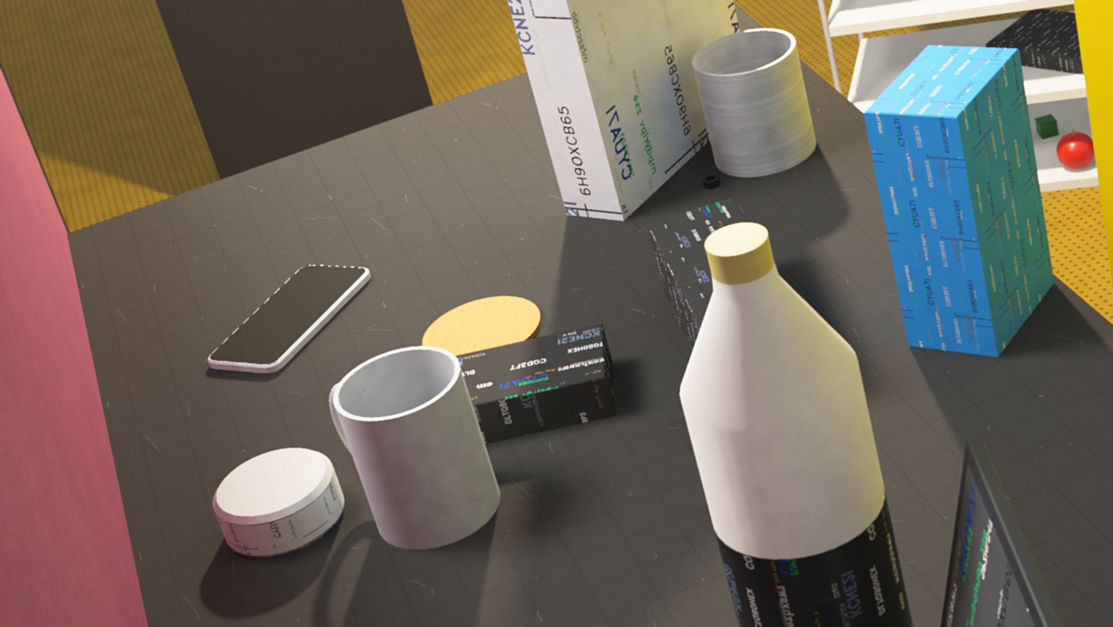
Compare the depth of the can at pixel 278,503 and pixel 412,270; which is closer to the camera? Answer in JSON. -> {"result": "can at pixel 278,503"}
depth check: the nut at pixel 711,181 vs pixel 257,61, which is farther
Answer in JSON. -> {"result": "pixel 257,61"}
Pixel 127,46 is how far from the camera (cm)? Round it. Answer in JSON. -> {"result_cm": 514}
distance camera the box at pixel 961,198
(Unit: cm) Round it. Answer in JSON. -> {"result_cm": 139}
